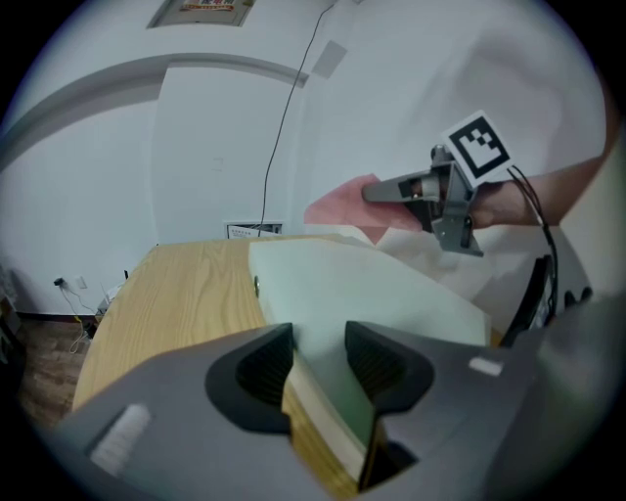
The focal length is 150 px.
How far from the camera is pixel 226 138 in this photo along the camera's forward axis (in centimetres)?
48.9

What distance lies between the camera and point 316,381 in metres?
0.078

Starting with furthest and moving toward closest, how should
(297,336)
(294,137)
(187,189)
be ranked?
(294,137), (187,189), (297,336)

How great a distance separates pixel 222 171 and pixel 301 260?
656 millimetres

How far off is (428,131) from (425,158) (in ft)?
0.234

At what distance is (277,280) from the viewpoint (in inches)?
5.43

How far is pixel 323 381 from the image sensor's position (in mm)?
76

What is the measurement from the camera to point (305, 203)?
0.764 metres

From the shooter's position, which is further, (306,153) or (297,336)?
(306,153)

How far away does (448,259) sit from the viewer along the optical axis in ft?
0.835

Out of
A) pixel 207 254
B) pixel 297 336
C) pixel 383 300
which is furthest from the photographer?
pixel 207 254

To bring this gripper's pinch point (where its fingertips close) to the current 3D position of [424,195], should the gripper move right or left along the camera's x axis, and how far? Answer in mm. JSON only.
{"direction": "right", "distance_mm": 123}

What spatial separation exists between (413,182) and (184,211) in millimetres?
816

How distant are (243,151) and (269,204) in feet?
0.918

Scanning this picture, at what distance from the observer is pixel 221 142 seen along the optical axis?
488 mm

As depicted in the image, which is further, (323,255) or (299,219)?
(299,219)

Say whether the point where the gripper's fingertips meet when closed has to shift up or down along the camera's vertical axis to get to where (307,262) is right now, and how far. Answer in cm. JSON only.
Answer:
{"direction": "up", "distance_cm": 3.9}

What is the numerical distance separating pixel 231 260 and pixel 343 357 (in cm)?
28.1

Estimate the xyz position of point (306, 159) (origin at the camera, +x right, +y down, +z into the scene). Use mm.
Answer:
(-42, -447, 663)

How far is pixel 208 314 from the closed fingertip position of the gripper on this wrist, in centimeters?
15.9

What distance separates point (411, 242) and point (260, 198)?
2.171ft

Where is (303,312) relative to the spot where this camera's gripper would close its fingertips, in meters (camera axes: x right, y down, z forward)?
(-0.017, -0.002, 0.006)

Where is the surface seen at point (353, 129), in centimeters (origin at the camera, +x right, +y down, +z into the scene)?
(14.0, -44.1, 44.3)

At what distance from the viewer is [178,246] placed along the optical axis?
0.296 metres

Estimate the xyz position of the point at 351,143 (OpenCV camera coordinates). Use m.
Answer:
(0.134, -0.392, 0.464)

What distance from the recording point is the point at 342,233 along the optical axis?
571mm

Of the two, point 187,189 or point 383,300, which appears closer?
point 383,300
